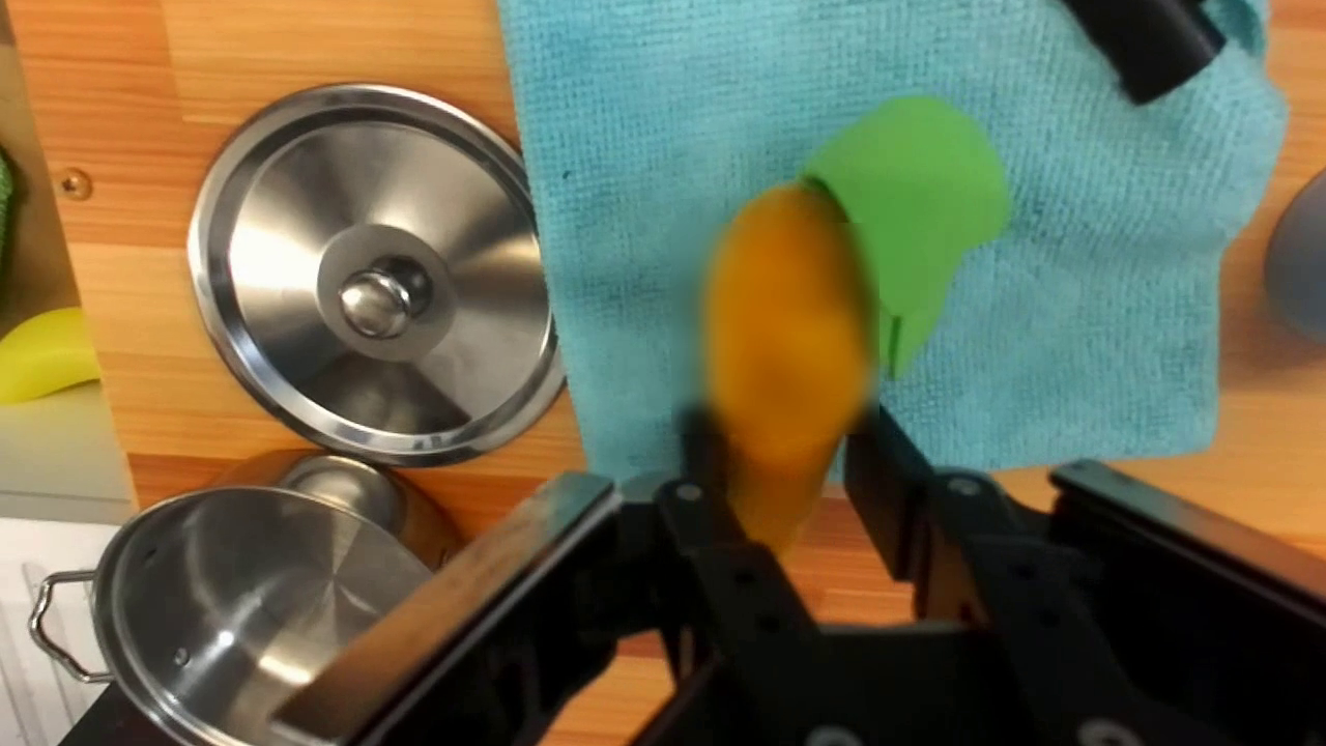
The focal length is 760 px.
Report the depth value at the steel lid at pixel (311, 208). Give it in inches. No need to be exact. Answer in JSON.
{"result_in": 7}
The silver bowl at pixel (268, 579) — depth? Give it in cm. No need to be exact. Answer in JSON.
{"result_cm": 22}
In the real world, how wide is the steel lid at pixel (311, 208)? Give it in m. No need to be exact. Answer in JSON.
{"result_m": 0.09}
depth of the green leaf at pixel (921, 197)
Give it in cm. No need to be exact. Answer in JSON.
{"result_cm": 15}
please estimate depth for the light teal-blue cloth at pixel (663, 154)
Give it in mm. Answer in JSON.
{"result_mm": 171}
